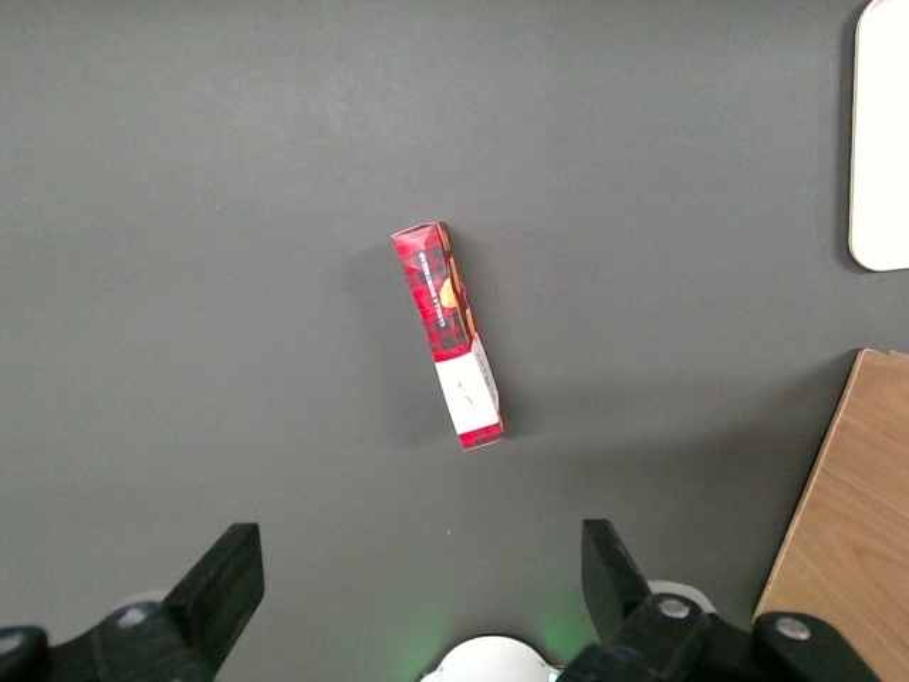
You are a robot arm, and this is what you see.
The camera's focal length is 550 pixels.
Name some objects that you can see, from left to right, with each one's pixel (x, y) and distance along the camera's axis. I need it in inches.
- red and white box: [438, 290]; 19.0 in
- wooden board: [842, 560]; 20.5 in

